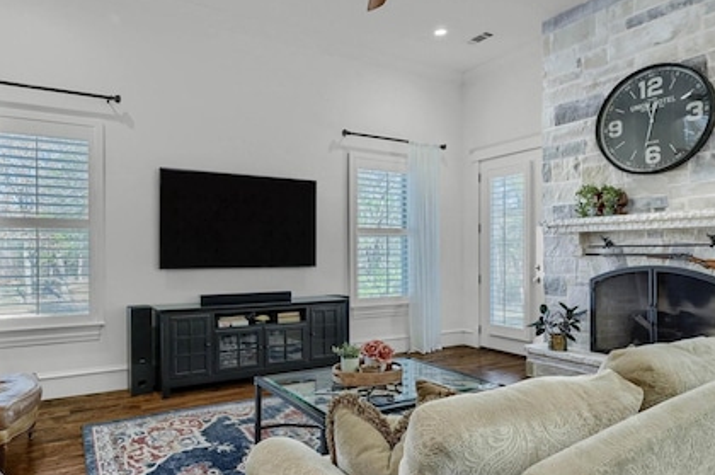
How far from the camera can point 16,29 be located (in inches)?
147

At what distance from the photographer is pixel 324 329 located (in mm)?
4752

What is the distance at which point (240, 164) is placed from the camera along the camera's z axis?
4720mm

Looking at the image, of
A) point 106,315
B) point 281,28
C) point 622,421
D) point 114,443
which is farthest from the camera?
point 281,28

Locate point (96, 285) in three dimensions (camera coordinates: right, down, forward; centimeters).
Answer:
(-214, 39, 398)

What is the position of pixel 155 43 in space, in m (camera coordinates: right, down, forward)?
(-1.75, -1.67, 4.31)

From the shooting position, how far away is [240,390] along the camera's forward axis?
417 cm

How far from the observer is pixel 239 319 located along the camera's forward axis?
14.3 ft

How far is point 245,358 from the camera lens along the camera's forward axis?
435 cm

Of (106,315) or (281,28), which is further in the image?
(281,28)

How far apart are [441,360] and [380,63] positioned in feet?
10.7

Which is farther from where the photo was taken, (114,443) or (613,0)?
(613,0)

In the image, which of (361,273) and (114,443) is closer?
(114,443)

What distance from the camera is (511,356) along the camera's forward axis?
567cm

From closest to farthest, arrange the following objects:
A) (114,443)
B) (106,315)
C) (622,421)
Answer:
1. (622,421)
2. (114,443)
3. (106,315)

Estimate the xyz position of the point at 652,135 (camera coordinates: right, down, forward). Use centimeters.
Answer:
(221, -76, 409)

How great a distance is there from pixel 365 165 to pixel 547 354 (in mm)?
2571

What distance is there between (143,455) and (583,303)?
3602 millimetres

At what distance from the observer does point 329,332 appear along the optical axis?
4.78 m

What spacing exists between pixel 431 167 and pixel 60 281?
155 inches

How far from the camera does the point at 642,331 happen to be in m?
4.15

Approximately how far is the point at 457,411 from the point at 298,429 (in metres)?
2.48

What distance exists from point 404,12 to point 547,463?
14.6 feet
